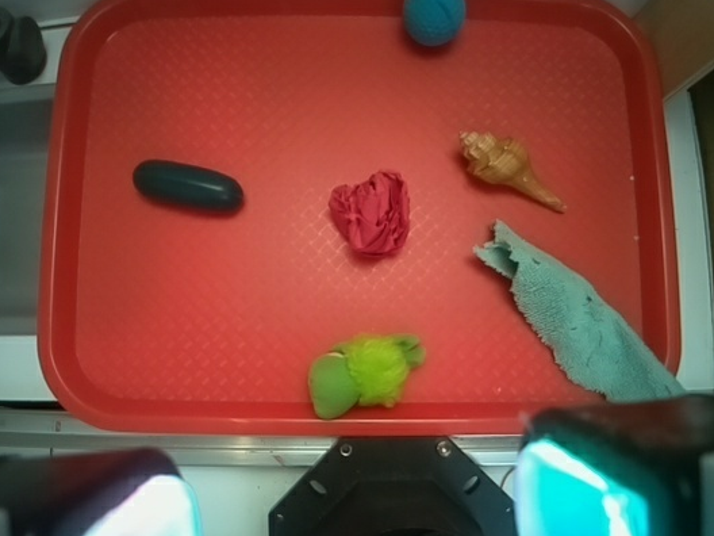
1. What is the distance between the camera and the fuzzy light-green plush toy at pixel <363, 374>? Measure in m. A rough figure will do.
roughly 0.25 meters
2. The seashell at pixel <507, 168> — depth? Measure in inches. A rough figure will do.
roughly 11 inches
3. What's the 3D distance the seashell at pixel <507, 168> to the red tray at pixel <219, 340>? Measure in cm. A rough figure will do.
roughly 22 centimeters
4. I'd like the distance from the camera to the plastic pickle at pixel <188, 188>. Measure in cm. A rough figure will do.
roughly 27 centimeters
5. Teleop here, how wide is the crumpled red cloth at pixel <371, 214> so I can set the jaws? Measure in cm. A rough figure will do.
roughly 5 centimeters
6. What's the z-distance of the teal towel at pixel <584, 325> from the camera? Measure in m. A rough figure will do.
roughly 0.28 meters
